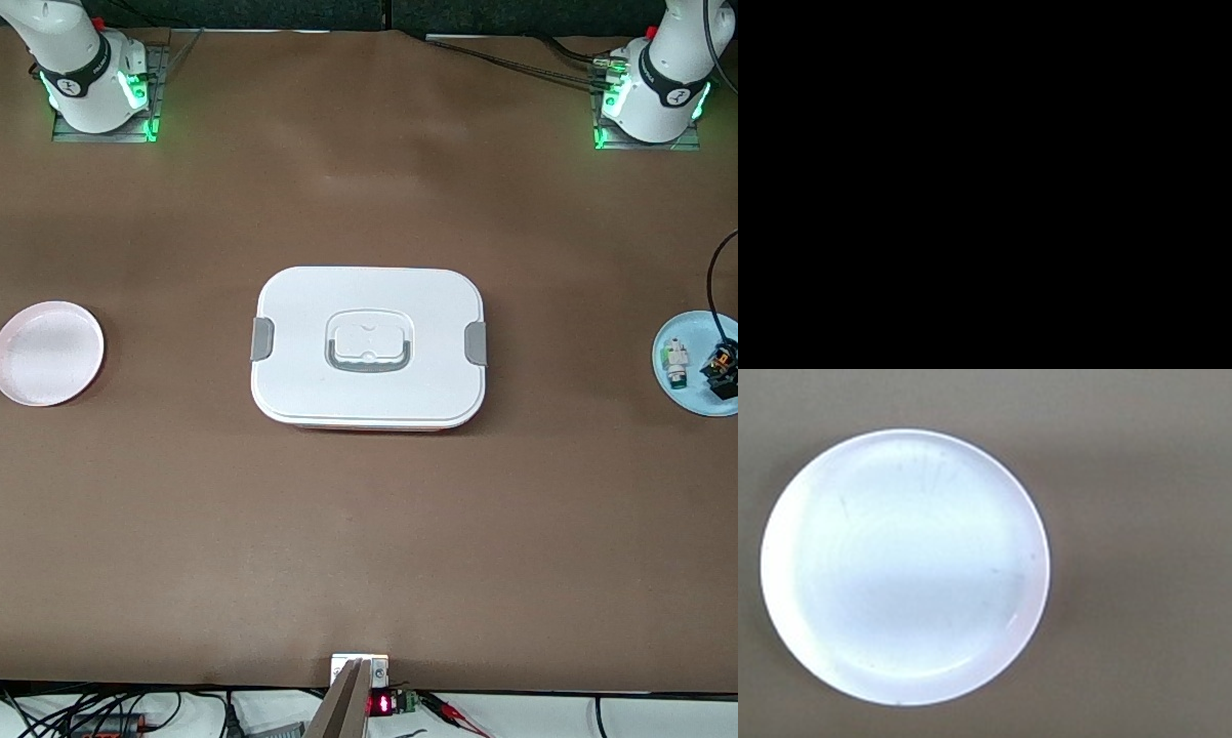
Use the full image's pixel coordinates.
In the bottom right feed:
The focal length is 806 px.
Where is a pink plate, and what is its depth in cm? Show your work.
Pixel: (904, 568)
Endpoints: (759, 568), (1050, 568)
Size in pixels = 1050 - 759 = 291 px
Actual size ≈ 18.6 cm
Distance = focal length * actual size / size in pixels = 806 * 18.6 / 291 = 51.5 cm
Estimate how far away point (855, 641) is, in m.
0.540
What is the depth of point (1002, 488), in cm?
51.3
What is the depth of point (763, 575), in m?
0.509
